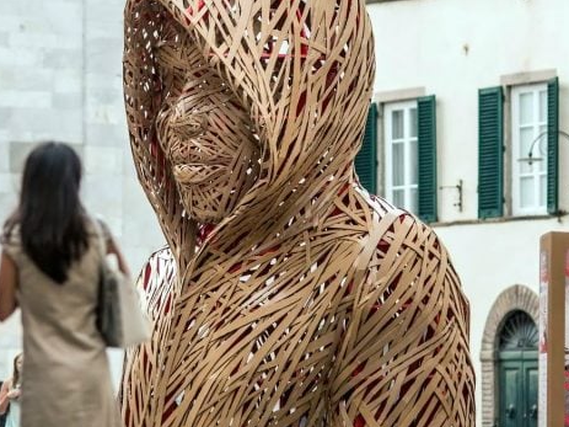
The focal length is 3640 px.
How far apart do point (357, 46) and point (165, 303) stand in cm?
170

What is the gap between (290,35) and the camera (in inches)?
728

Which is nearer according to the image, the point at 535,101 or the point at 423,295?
the point at 423,295

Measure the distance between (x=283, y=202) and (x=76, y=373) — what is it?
679 centimetres

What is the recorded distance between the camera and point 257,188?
18.5 meters

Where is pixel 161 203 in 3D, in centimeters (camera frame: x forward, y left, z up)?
(1969, 66, 5)

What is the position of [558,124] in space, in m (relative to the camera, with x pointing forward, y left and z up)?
(45.06, -3.38, 1.09)

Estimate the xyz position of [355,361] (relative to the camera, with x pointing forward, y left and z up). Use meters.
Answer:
(18.62, -0.36, -0.75)

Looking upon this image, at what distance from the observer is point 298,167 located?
18566 millimetres

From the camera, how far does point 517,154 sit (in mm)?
46063

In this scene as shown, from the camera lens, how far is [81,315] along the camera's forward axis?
39.5ft

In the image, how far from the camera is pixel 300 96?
18536 millimetres

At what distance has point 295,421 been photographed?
18.8 meters

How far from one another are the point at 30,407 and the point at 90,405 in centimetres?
20

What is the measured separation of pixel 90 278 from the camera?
12.1 meters

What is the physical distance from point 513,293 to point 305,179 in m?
26.9

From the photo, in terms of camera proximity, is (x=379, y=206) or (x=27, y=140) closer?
(x=379, y=206)

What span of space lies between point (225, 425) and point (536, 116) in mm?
27663

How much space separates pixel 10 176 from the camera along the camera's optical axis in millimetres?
49808

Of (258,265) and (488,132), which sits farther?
(488,132)

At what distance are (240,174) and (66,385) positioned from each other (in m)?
6.86
